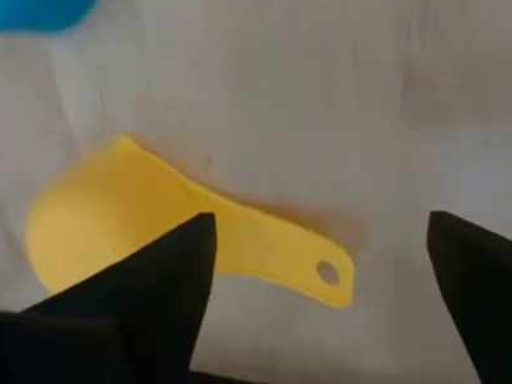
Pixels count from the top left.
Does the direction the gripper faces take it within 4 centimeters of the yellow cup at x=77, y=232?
No.
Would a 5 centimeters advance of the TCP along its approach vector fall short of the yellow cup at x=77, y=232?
No.
